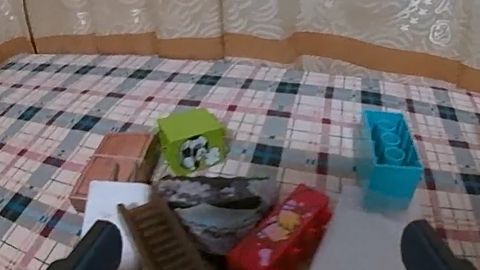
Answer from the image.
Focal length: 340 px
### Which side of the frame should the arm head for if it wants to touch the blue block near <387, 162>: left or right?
right

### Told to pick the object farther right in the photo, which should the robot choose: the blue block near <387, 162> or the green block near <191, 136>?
the blue block

